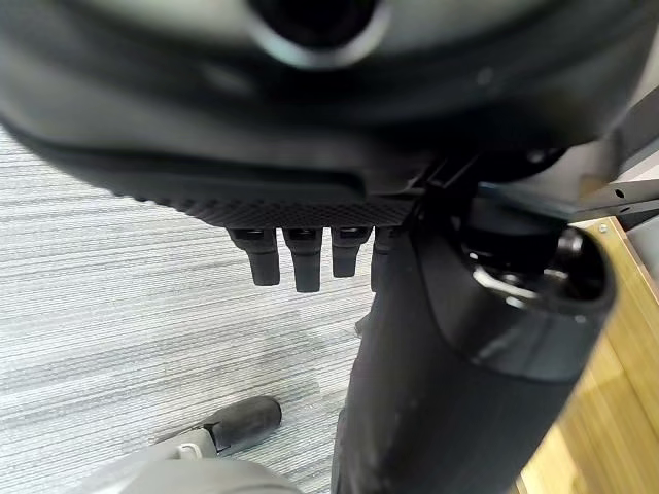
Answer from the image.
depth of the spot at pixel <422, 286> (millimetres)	61
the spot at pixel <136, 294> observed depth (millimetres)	568
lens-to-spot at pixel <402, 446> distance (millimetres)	70
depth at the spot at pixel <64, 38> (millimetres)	42
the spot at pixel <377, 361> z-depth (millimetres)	74
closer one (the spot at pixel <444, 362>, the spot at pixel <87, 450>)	spot at pixel <444, 362>
